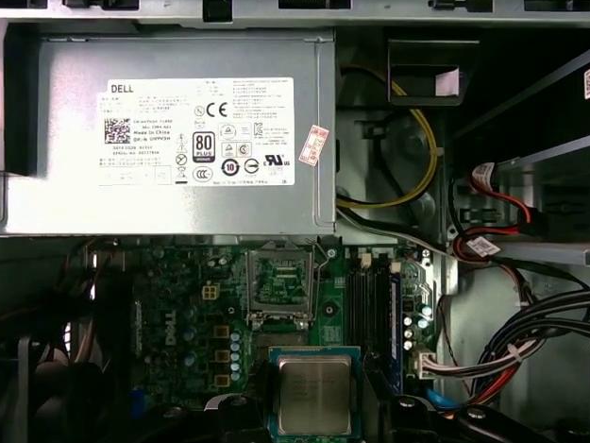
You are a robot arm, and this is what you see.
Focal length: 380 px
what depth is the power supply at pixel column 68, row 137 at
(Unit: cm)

About 14.5cm.

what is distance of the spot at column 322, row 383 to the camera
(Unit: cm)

About 14.9cm.

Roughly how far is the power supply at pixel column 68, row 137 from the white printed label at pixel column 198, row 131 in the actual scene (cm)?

About 5.1cm.

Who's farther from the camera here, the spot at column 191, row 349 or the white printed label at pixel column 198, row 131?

The spot at column 191, row 349.

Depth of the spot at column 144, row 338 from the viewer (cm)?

About 28.3cm.

